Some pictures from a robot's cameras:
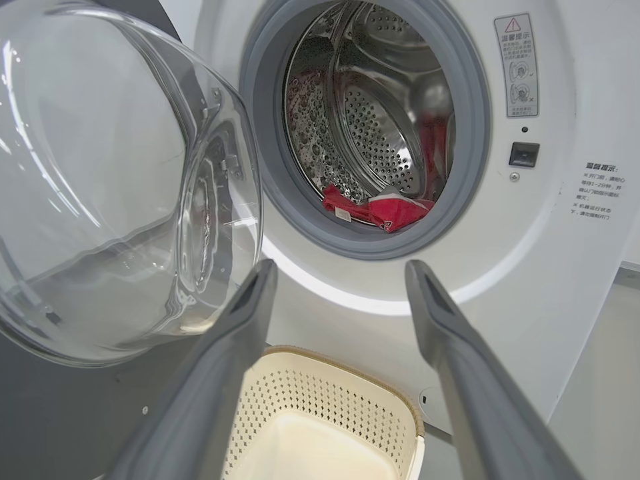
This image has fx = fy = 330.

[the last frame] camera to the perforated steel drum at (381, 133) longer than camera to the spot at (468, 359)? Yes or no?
yes
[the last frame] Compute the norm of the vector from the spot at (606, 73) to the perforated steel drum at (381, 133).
53.1 centimetres
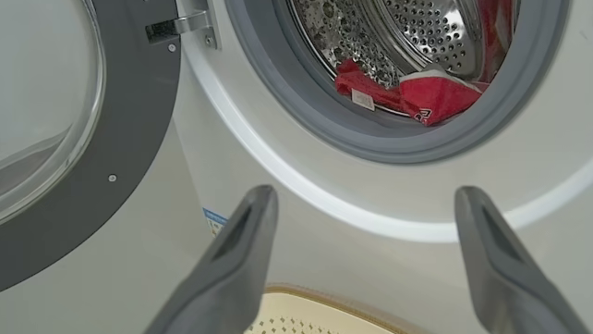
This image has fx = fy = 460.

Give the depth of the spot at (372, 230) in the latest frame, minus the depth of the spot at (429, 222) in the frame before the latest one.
9.1 centimetres
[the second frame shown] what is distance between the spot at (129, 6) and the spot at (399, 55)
46.0 centimetres
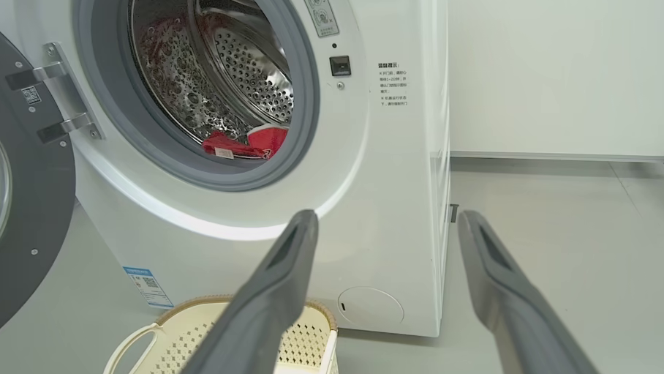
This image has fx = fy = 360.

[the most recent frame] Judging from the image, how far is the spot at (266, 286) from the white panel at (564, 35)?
93.8 centimetres
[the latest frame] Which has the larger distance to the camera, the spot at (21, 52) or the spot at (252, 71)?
the spot at (252, 71)
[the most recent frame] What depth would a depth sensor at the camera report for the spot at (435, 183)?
45.7 centimetres
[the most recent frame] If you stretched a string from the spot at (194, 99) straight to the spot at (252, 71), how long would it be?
14.1 centimetres
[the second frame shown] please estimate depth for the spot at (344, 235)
48.4 centimetres
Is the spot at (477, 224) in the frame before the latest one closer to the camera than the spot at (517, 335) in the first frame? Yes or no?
yes
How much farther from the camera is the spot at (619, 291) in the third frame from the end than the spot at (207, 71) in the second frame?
21.6 centimetres
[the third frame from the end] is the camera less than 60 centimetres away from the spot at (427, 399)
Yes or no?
yes
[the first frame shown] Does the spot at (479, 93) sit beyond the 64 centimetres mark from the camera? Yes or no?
no
